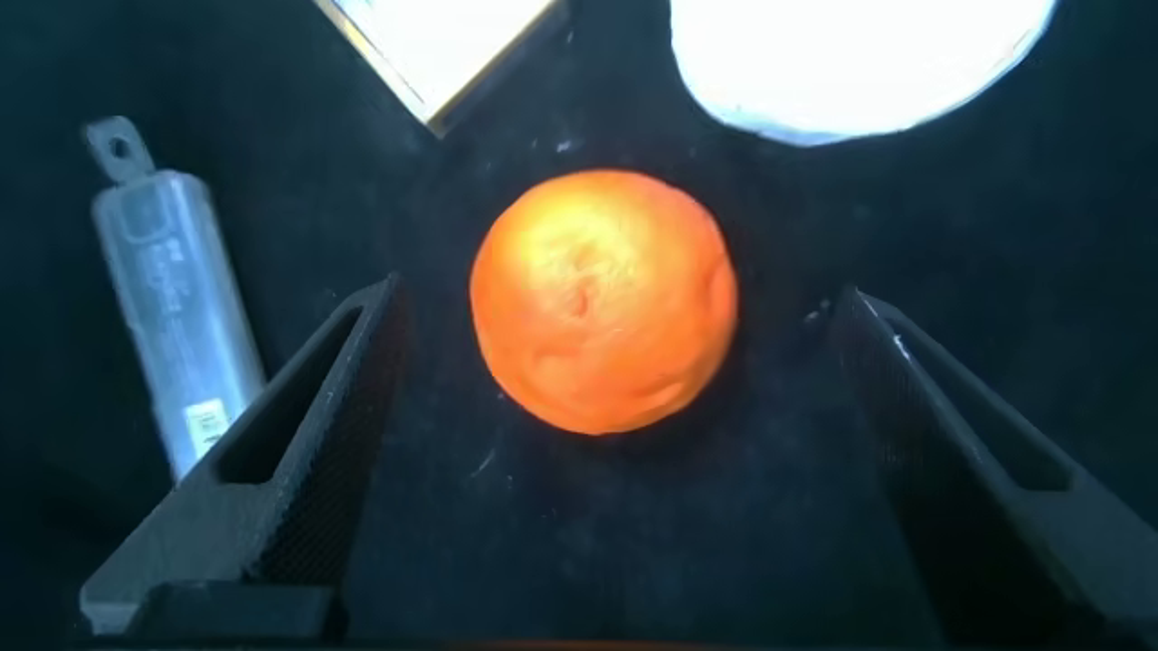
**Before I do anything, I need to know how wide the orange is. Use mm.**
67

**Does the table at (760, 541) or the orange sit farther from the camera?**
table

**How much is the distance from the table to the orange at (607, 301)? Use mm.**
115

